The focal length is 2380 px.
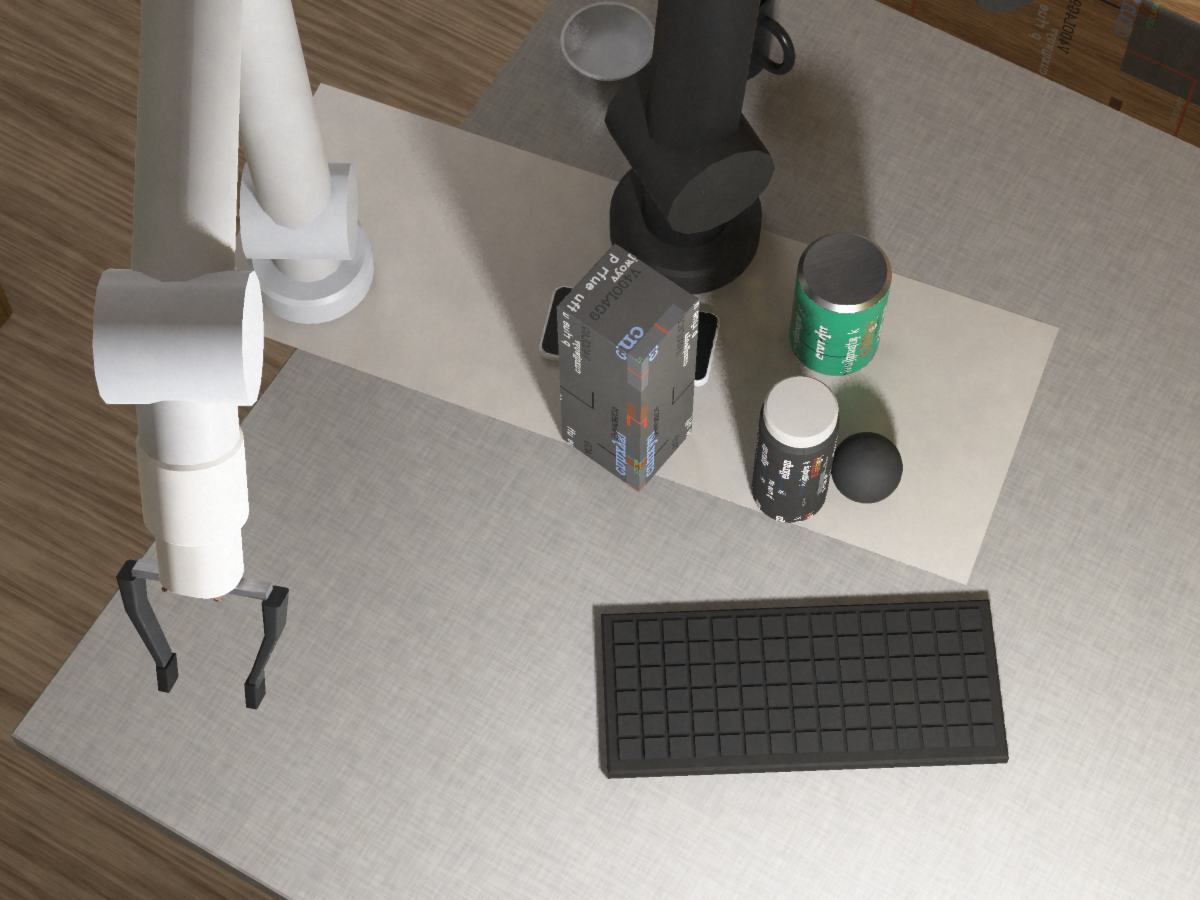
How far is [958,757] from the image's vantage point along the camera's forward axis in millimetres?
1784

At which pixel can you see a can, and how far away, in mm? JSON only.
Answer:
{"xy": [839, 303], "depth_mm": 1852}

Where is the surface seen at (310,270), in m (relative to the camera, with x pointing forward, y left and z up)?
(1.936, 0.235, 0.146)

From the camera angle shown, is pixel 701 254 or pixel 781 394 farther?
pixel 701 254

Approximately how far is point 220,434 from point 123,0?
2.03 metres

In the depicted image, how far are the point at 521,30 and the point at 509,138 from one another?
4.047 ft

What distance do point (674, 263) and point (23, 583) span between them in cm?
123.6

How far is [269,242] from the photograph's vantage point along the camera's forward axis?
188.4cm

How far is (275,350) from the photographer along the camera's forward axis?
302.6cm

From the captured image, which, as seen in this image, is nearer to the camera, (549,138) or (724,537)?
(724,537)

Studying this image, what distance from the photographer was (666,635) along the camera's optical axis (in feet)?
5.99

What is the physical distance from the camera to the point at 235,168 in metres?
1.39

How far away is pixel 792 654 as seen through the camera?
1819 mm

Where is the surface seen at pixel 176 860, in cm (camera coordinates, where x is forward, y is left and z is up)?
(272.2, 48.4, -46.9)

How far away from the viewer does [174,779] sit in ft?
5.89

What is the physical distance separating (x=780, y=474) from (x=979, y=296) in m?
0.29

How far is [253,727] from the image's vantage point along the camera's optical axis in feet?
5.95

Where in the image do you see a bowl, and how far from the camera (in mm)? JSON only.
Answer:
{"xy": [608, 40], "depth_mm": 2099}

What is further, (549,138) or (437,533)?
(549,138)
